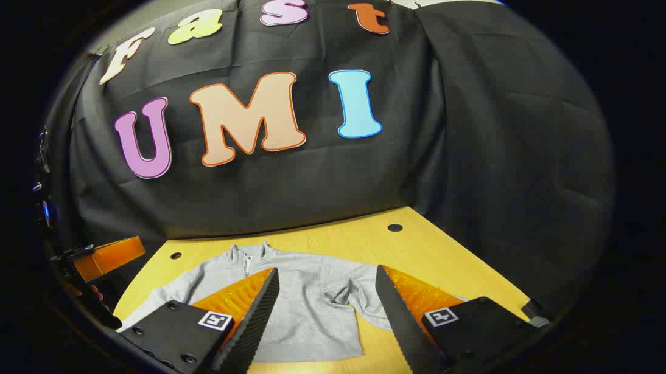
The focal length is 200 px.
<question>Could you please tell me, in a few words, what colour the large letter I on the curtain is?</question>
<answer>Light blue</answer>
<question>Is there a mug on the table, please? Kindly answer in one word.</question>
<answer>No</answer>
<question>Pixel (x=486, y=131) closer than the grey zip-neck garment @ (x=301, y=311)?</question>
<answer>nope</answer>
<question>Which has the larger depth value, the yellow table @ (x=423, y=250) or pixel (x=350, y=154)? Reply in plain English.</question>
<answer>Seen from the camera, of the yellow table @ (x=423, y=250) and pixel (x=350, y=154) the further one is pixel (x=350, y=154).</answer>
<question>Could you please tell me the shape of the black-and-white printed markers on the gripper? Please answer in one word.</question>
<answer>Square</answer>
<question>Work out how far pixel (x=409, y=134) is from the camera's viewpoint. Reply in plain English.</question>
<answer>The depth of pixel (x=409, y=134) is 28.6 inches.</answer>
